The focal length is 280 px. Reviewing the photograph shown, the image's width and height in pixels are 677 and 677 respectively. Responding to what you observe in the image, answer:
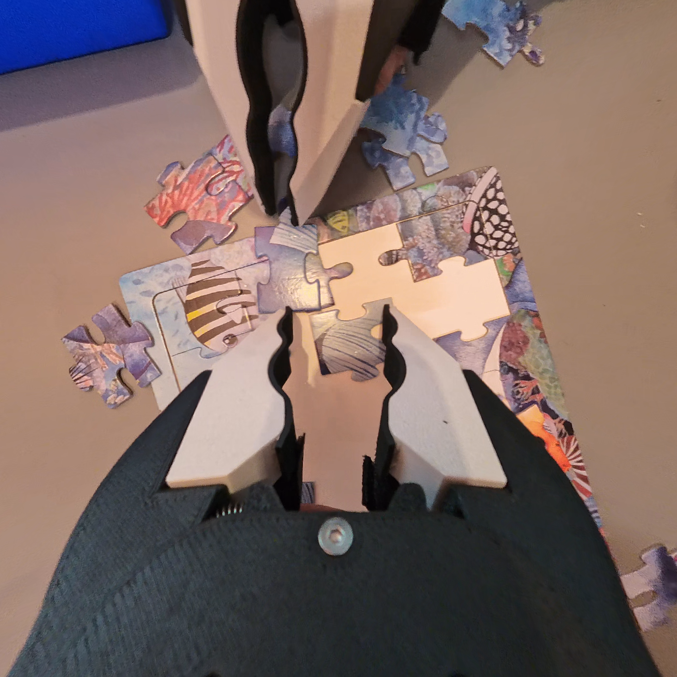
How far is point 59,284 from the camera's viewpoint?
15.4 cm

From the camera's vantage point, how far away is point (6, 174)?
0.153 metres

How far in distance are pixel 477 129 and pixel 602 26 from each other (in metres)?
0.093

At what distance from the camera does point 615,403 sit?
6.35 inches

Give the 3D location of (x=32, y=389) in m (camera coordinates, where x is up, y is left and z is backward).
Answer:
(-0.027, 0.166, -0.154)

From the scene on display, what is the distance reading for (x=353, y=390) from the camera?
15.8cm

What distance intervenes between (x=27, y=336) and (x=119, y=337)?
0.050 m

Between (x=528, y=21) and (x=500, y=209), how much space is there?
10.7 cm

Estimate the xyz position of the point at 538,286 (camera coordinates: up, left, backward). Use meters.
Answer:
(0.030, -0.113, -0.160)

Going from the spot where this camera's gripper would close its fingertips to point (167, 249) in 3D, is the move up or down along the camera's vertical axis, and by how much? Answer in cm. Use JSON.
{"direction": "up", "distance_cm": 3.3}

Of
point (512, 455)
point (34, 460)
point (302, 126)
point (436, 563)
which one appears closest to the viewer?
point (436, 563)

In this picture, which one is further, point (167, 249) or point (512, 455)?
point (167, 249)

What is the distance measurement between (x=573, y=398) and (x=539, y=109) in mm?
164

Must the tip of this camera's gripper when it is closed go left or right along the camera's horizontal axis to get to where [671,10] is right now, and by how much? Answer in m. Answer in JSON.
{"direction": "right", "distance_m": 0.189}

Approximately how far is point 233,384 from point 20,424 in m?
0.159

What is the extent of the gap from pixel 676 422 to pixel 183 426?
25.1cm

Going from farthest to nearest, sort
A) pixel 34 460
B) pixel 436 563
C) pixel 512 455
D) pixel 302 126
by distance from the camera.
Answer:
pixel 34 460, pixel 302 126, pixel 512 455, pixel 436 563

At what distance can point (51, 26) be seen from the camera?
0.141 m

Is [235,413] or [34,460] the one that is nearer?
[235,413]

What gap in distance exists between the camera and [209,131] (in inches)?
6.14

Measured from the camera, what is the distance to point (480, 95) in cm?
15.9

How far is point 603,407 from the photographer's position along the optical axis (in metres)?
0.161

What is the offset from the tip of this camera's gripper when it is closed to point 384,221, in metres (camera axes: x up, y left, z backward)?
(0.050, -0.026, -0.007)

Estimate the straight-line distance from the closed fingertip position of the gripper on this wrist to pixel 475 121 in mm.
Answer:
131

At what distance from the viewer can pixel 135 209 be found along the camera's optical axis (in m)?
0.155

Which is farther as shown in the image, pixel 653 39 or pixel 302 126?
pixel 653 39

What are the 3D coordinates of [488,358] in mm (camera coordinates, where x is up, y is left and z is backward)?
(-11, -85, -160)
